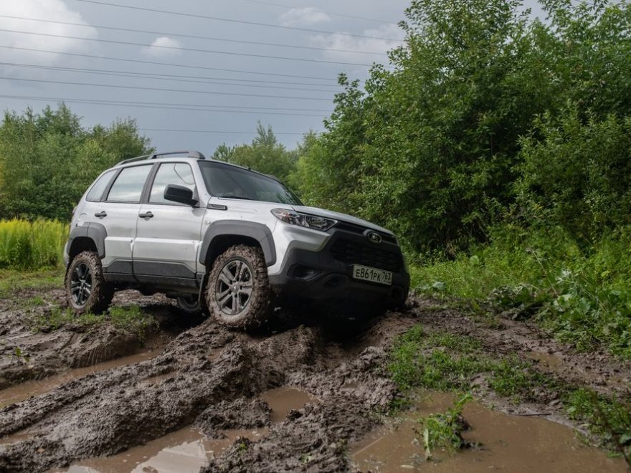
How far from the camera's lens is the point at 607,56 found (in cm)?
1136

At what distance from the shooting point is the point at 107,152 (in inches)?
2106

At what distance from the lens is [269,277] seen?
5.11 meters

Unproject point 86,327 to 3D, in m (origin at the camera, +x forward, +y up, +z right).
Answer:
(6.07, -0.99, -2.47)

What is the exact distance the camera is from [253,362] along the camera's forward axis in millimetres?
4198

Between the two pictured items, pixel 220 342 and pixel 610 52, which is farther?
pixel 610 52

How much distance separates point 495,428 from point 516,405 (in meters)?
0.42

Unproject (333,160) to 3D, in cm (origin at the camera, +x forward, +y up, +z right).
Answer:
(1831, 247, 59)

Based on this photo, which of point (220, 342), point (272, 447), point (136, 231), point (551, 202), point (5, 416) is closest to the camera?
point (272, 447)

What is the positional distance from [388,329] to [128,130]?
57965 mm

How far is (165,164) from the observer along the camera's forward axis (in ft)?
21.8

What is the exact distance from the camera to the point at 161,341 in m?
6.07

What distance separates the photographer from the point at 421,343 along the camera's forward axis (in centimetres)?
474

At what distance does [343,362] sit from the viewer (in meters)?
4.56

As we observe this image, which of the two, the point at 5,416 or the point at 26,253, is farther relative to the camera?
the point at 26,253

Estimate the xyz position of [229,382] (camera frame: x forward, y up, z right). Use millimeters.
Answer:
(3840, -994, -589)

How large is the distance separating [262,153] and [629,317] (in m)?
60.7

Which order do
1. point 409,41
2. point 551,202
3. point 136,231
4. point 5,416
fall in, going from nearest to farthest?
point 5,416 < point 136,231 < point 551,202 < point 409,41

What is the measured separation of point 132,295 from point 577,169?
7.60 metres

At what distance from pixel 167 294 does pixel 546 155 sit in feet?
21.9

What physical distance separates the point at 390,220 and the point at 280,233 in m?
7.61

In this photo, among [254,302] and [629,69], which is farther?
[629,69]

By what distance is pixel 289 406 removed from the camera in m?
3.64
